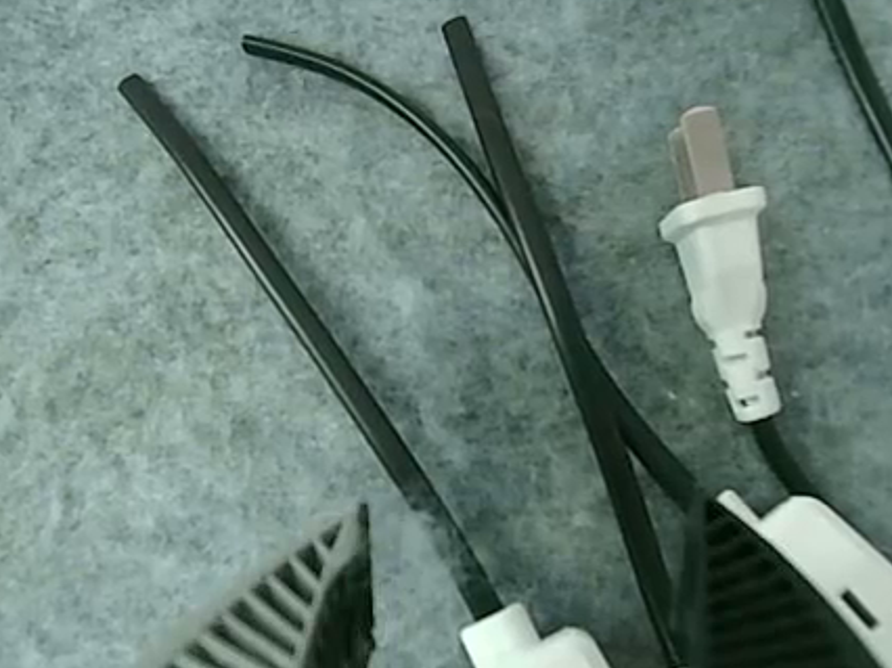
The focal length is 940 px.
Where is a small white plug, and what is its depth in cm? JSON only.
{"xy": [712, 229], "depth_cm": 16.4}
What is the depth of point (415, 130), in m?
0.193
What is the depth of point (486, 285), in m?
0.186
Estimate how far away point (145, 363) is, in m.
0.191
